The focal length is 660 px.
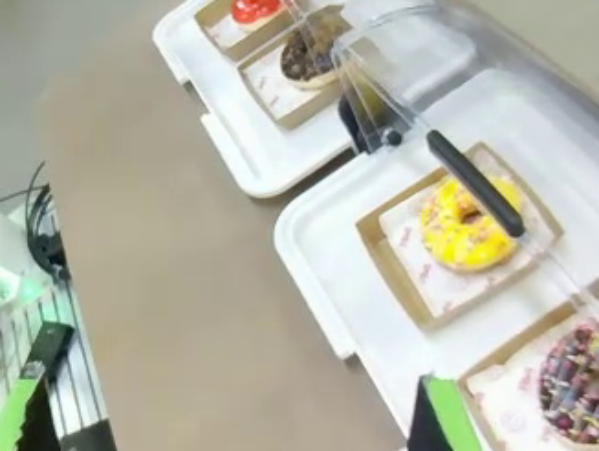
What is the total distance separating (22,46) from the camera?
3436 mm

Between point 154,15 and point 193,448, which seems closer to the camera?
point 193,448

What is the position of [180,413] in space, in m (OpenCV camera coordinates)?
(-0.112, 0.181, 0.614)

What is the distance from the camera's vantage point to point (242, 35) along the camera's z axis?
89.2 cm

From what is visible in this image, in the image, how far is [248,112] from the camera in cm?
80.3

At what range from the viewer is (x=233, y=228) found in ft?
2.358

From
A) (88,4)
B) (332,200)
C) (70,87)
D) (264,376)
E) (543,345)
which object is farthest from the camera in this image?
(88,4)

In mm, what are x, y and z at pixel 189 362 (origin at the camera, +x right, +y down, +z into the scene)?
(-107, 136, 645)

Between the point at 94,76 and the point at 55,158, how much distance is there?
169 mm

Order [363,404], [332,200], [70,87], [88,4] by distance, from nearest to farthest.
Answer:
[363,404] → [332,200] → [70,87] → [88,4]

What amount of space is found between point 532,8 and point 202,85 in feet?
5.272

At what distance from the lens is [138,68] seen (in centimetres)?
98.2

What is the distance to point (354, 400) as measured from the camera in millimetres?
552

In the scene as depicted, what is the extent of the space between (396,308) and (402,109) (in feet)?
0.670

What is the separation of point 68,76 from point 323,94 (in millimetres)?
547

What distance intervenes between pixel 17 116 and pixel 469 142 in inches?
111.97

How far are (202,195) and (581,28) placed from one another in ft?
5.427

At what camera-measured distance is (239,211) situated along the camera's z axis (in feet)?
2.384

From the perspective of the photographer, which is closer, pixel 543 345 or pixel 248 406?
pixel 543 345

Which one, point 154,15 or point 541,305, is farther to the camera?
point 154,15

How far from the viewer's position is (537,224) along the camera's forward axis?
1.791ft

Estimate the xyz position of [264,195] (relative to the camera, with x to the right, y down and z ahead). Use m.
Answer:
(-0.036, -0.032, 0.695)

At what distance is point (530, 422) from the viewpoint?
471mm
